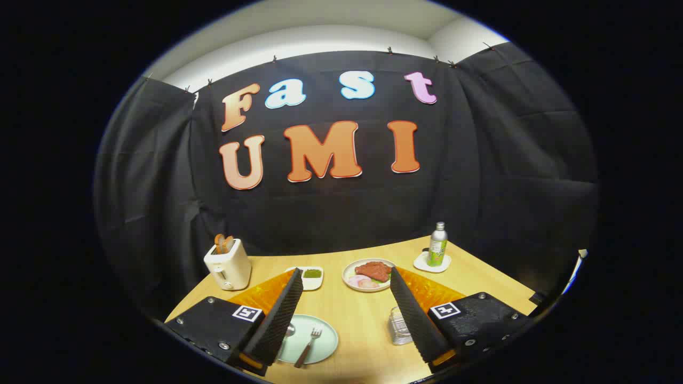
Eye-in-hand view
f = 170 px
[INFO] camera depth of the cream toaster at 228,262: 45.1 centimetres.
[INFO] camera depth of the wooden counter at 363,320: 35.6 centimetres.
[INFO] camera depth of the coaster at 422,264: 57.1 centimetres.
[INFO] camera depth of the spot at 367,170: 84.9 centimetres.
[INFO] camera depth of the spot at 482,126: 74.4 centimetres.
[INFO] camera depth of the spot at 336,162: 83.1 centimetres.
